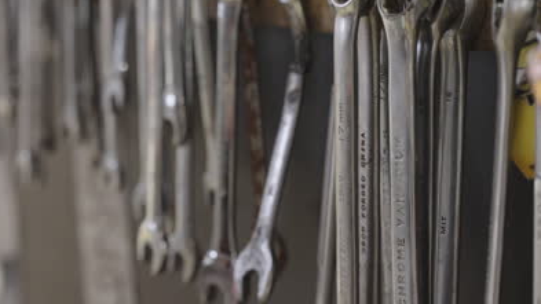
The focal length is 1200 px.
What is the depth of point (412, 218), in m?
0.498
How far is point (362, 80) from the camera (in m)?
0.508
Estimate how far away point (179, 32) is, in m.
0.622
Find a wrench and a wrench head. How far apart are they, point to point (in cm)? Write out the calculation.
Wrench: at (186, 147), depth ≈ 63.8 cm
Wrench head: at (152, 245), depth ≈ 65.4 cm
Gap across the image ≈ 5.7 cm
Depth gap = 65.4 − 63.8 = 1.6 cm
Distance = √(gap across the image² + depth gap²) = √(5.7² + 1.6²) = 5.9 cm
